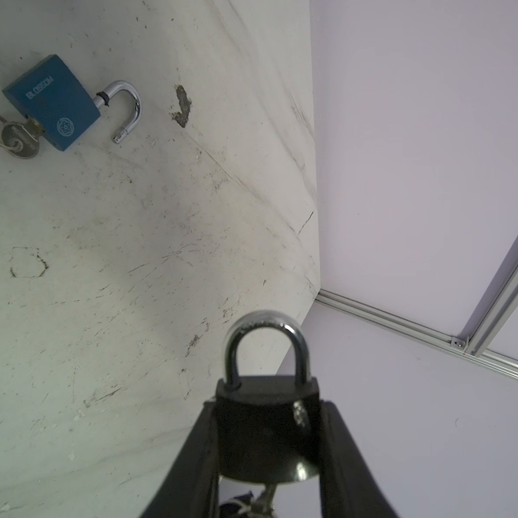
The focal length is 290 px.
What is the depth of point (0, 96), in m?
0.160
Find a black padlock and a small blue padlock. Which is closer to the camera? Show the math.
Black padlock: pixel (268, 409), depth ≈ 8.4 cm
Small blue padlock: pixel (46, 92), depth ≈ 16.6 cm
Compare the depths: 8.4 < 16.6
Closer to the camera: black padlock
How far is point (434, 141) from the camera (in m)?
0.459
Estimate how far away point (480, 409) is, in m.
0.633
